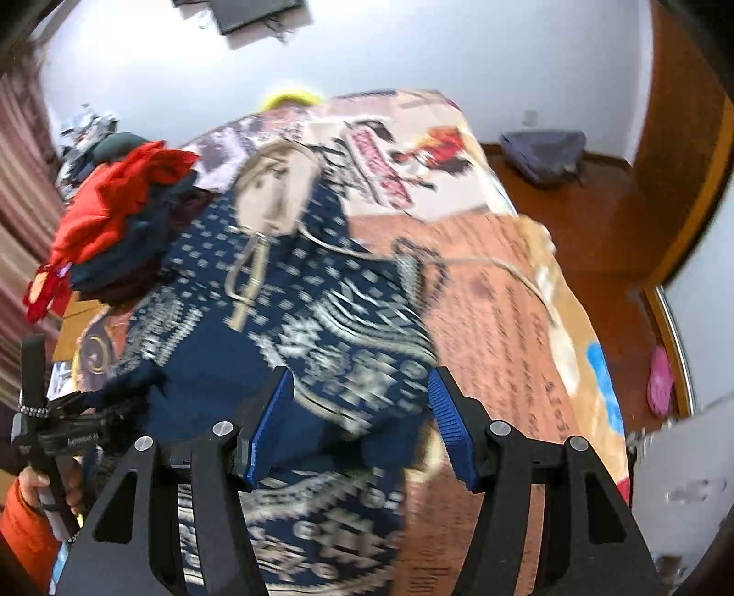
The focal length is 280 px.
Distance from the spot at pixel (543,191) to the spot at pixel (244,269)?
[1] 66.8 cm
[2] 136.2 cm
[2] 136.2 cm

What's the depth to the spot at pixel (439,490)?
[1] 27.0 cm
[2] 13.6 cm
[2] 13.6 cm

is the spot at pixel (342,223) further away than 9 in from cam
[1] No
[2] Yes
[2] Yes

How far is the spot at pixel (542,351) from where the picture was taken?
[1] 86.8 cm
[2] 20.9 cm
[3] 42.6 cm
[2] 20.9 cm

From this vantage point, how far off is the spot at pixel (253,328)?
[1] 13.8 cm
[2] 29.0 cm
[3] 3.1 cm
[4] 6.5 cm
[2] 29.0 cm

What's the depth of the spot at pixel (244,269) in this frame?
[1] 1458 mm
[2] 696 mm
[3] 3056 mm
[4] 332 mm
[4] 332 mm

